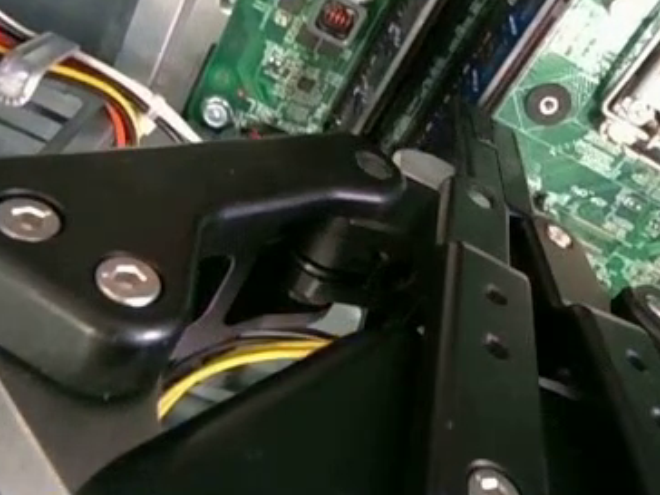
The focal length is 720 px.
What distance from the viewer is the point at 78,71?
0.538ft

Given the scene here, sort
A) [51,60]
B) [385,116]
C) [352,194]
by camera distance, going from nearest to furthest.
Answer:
[352,194] < [51,60] < [385,116]

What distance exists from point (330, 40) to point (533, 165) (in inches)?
2.54

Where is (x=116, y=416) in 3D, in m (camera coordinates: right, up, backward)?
(-0.021, -0.017, -0.076)

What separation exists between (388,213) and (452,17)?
72 millimetres

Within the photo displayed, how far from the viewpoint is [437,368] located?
0.254 feet

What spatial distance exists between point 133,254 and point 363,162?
4.7 cm

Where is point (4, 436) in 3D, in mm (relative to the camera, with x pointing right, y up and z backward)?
(-31, -18, -76)

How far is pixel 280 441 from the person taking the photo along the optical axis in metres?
0.071

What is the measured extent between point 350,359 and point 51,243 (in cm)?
3.4

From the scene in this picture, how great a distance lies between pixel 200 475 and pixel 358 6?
0.398 ft

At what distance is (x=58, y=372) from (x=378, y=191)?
5.4 cm

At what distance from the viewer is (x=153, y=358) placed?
0.249ft

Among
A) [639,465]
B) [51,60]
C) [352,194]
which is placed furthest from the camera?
[51,60]

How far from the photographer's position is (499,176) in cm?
13.6

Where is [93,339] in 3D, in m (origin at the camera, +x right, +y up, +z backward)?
(-0.022, -0.009, -0.072)

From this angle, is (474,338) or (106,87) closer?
(474,338)

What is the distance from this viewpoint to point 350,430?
0.246ft

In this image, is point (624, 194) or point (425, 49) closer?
point (425, 49)

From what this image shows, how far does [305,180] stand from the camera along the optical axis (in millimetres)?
105

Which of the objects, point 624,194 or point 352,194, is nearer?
point 352,194

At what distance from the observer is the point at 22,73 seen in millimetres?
155

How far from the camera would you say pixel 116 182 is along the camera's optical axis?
0.089 m
